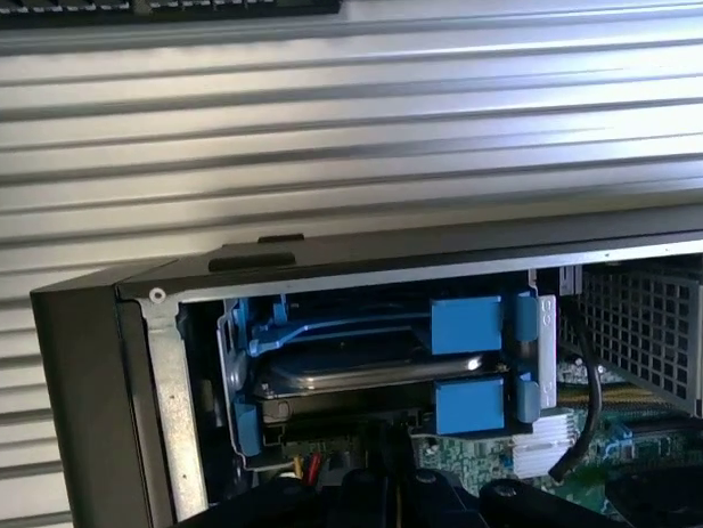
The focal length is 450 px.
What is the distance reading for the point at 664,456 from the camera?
0.335 metres

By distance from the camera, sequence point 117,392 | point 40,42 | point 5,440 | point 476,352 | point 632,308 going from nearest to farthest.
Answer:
point 117,392, point 476,352, point 632,308, point 40,42, point 5,440

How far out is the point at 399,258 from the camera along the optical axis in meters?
0.148

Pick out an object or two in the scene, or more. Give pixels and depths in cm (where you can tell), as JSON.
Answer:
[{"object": "disk", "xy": [372, 371], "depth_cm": 17.3}, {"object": "blue plastic carrier", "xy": [466, 329], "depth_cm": 16.5}, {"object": "black cable", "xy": [590, 391]}, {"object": "open computer case", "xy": [89, 368], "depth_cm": 14.2}]

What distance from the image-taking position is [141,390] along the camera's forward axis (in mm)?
144

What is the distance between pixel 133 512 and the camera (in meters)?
0.148

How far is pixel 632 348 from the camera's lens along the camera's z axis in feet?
0.656

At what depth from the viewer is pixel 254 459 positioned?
164 millimetres

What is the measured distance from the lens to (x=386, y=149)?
1.034 ft

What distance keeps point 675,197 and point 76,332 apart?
1.292ft

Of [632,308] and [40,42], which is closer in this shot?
[632,308]

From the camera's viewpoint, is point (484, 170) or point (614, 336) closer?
point (614, 336)

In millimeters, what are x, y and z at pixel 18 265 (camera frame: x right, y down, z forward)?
(-227, 1, 301)

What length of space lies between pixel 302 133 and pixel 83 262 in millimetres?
174

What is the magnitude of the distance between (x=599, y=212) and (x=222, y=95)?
0.281 m

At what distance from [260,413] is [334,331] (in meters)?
0.045

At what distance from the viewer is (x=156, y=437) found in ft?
0.479

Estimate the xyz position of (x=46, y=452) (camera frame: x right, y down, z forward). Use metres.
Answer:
(-0.220, 0.136, 0.316)
